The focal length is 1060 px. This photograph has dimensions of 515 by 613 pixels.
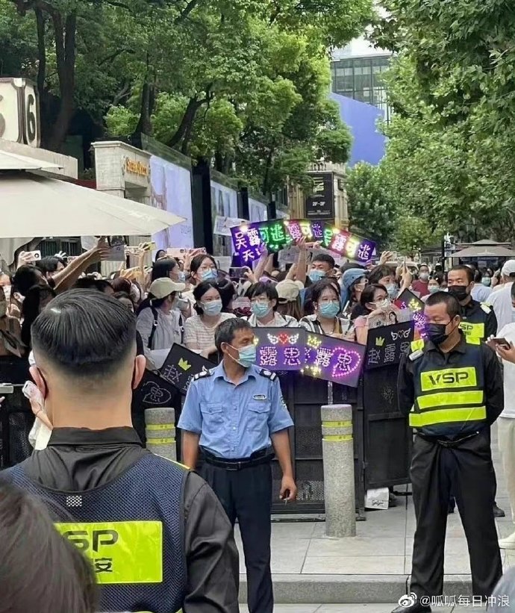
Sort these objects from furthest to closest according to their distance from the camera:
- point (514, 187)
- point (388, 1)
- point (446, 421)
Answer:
point (514, 187) → point (388, 1) → point (446, 421)

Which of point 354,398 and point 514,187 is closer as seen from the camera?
point 354,398

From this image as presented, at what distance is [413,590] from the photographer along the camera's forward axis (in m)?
6.43

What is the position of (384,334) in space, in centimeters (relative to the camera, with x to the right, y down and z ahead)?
(107, 24, 891)

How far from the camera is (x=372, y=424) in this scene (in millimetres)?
8945

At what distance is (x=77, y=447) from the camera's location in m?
2.50

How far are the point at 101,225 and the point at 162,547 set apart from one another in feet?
17.3

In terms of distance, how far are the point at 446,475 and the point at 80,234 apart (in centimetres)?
292

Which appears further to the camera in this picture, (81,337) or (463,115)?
(463,115)

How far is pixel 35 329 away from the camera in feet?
8.64

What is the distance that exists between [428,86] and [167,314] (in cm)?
647

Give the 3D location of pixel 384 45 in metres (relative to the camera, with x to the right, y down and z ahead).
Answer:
(1.88, -3.85, 15.70)

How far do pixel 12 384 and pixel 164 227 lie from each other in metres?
1.73

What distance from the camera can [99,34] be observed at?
24234 millimetres

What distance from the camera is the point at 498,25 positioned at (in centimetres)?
1170

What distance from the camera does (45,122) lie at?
29.3 m

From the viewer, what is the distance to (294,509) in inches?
350

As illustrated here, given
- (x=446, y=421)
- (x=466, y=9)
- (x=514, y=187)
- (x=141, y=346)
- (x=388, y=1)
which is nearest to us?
(x=446, y=421)

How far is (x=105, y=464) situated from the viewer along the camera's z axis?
250 cm

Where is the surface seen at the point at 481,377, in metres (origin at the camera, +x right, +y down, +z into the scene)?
(1.34, 0.42, 6.36)

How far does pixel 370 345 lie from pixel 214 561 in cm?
647

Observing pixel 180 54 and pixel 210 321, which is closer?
pixel 210 321

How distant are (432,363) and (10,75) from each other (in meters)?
24.4
